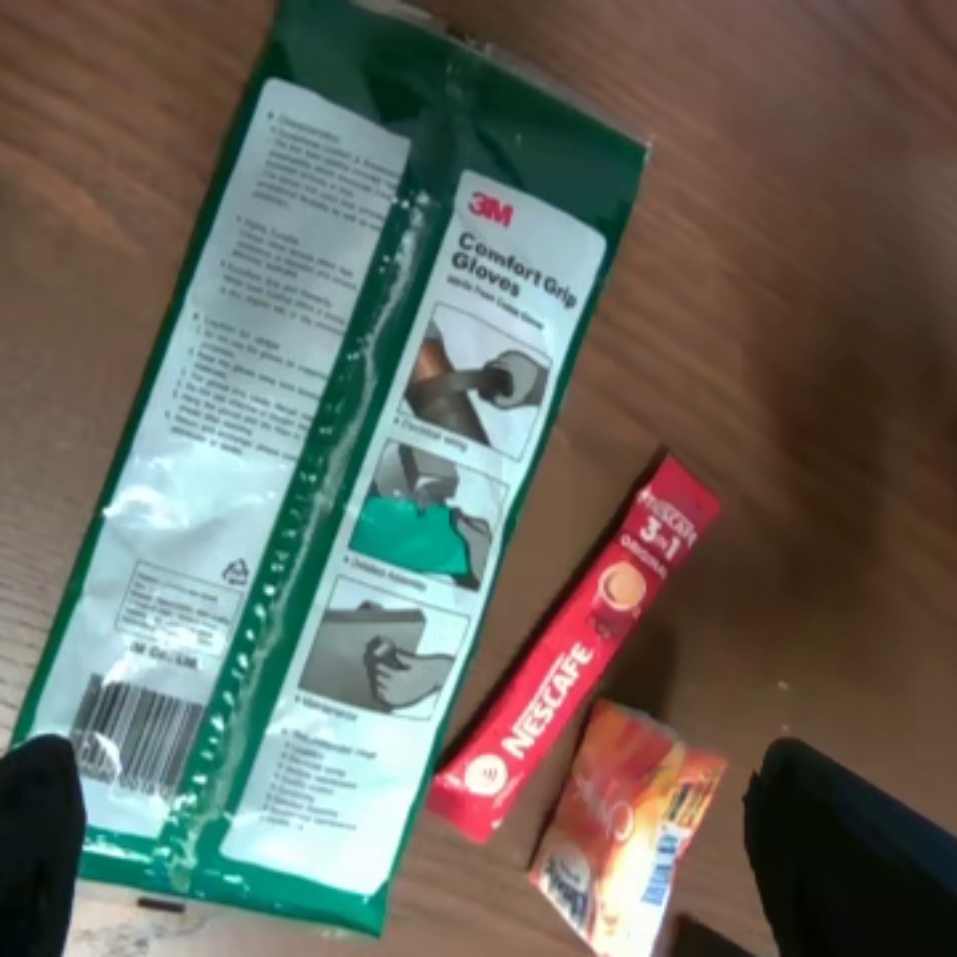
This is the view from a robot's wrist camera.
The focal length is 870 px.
Looking through the gripper camera, what's the vertical distance between the gripper's aim line and the green packet at pixel x=421, y=195 (centimeters)? Round it. Answer in a sentence.

The up/down move of the end effector in its own frame that lines it up with the green packet at pixel x=421, y=195 is 3 cm up.

State the lateral offset of the barcode at pixel x=131, y=729 with respect to the gripper tips. [centimeters] Round it. Answer in a sentence.

Compared with the fingertips, the barcode at pixel x=131, y=729 sits off to the side by 9 cm left.

Approach-axis distance from fingertips to the green packet at pixel x=421, y=195, please. [centimeters] Round it. Answer in a sentence.

The approach-axis offset between the TCP and the green packet at pixel x=421, y=195 is 22 cm.

Is the orange packet at pixel x=641, y=782 still farther away than 7 cm along the line the tool tip is pointing? Answer yes or no.

yes

Camera view: the orange packet at pixel x=641, y=782 left or right of the gripper? Answer in a sentence.

To line up with the orange packet at pixel x=641, y=782, the gripper must shift right.

